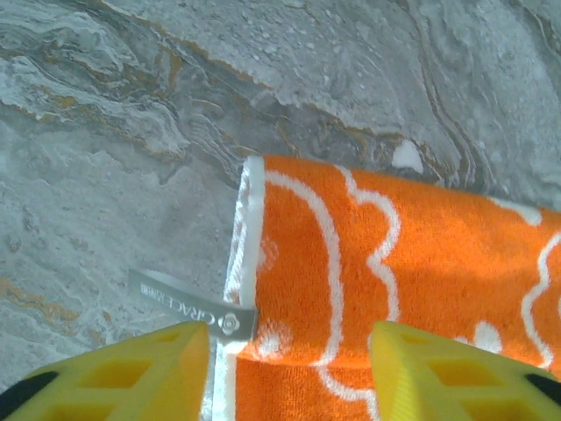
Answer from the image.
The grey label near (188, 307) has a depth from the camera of 13.3 cm.
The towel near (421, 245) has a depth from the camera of 17.2 cm.
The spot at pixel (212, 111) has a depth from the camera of 16.5 cm.
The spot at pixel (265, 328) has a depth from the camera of 13.3 cm.
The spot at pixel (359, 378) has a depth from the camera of 17.4 cm.
